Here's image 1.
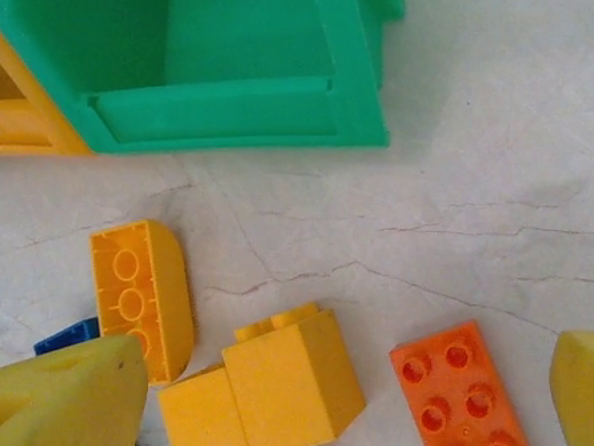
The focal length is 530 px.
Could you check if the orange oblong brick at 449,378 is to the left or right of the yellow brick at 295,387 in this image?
right
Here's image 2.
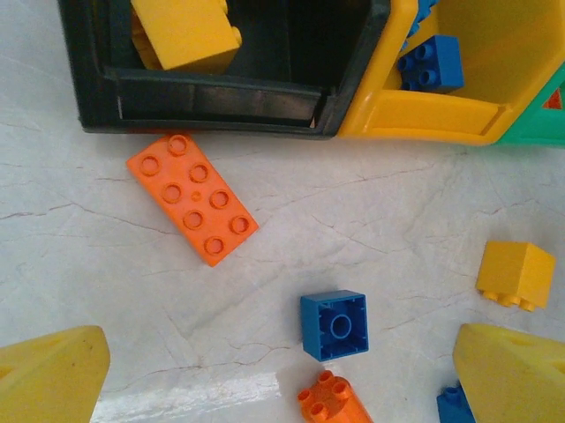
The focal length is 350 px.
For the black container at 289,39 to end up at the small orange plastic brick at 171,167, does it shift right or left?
left
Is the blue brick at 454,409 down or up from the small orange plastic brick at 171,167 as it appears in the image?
down
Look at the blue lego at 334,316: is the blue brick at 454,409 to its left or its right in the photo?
right
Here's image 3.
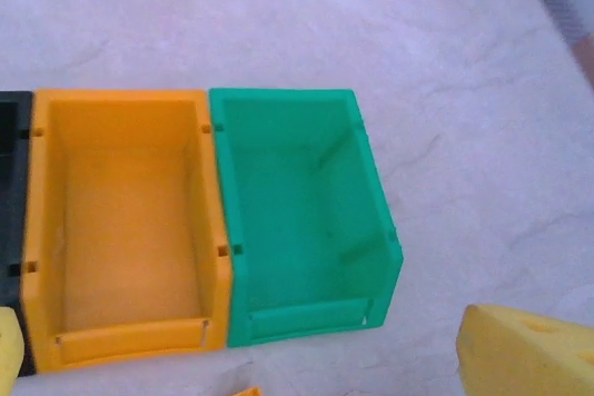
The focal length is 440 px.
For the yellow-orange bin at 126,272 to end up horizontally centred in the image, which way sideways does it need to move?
right
